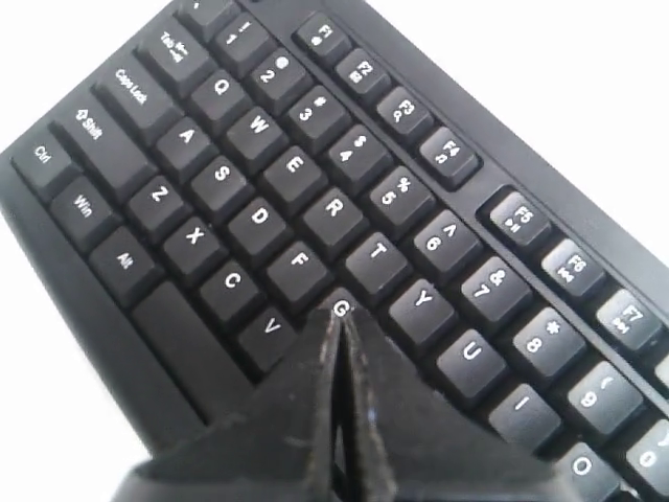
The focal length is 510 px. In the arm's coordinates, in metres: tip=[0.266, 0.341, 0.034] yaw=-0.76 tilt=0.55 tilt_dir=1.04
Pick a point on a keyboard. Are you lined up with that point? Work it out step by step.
Keyboard: pixel (268, 162)
Where the gripper would land: (350, 365)
Offset right in the image ≈ -0.028 m
Offset up in the image ≈ 0.062 m
Image right, in the arm's axes = (cos(yaw), sin(yaw)) = (cos(-0.76), sin(-0.76)) = (0.725, -0.689)
Image up, in the arm's axes = (-sin(yaw), cos(yaw)) = (0.689, 0.725)
Move = offset right * image right + offset up * image up = -0.028 * (0.725, -0.689) + 0.062 * (0.689, 0.725) = (0.022, 0.064) m
New position = tip + move = (0.266, 0.341) + (0.022, 0.064) = (0.288, 0.405) m
Length of the move = sqrt(0.022^2 + 0.064^2) = 0.068 m
Lined up (within 0.02 m)? 0.068 >= 0.02, so no
